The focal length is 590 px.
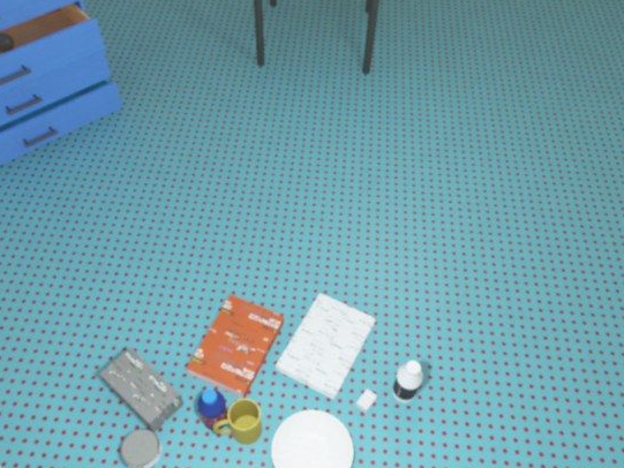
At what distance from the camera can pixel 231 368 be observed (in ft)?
4.58

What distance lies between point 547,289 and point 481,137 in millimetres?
586

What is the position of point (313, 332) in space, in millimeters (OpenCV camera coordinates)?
(3, 247, 1474)

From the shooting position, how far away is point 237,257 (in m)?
1.63

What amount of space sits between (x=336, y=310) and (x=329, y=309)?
0.02 meters

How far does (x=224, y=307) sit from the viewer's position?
4.907ft

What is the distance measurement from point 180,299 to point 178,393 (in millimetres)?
293

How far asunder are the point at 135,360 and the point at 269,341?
0.32 metres

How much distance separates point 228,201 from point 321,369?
23.76 inches

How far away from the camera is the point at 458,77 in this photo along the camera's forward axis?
2.13 m

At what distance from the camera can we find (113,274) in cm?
158.3

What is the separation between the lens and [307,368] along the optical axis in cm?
141.5

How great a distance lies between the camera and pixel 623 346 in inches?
59.12

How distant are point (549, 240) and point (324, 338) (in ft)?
2.39

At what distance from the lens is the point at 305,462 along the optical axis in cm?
129.9

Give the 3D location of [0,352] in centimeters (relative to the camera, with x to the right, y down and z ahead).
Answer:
(-76.8, 29.2, 143.8)

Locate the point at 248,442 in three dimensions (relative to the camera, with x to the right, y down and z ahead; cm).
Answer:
(-14.2, 46.4, 130.6)

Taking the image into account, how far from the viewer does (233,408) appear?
1288mm
